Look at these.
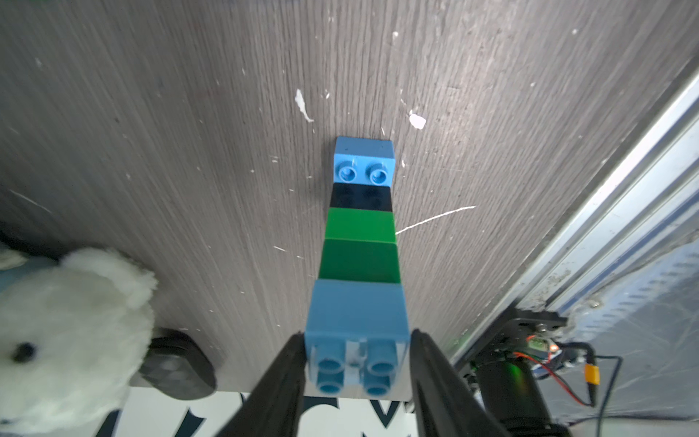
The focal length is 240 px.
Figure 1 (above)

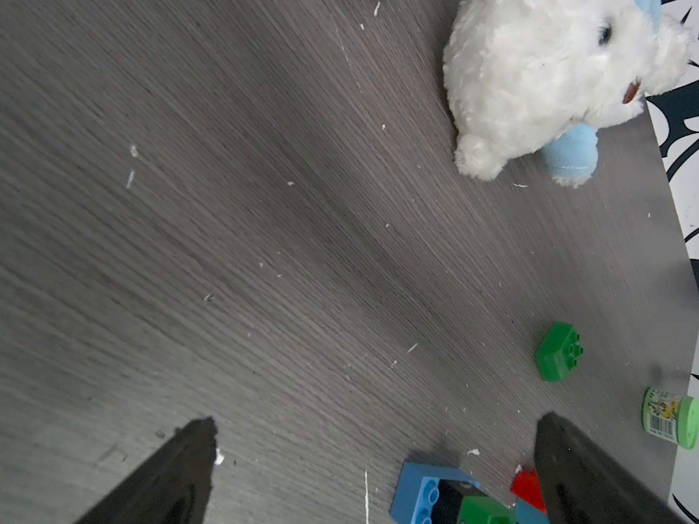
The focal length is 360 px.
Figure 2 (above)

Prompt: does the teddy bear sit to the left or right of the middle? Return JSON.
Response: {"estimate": "right"}

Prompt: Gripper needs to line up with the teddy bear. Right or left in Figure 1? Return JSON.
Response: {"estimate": "left"}

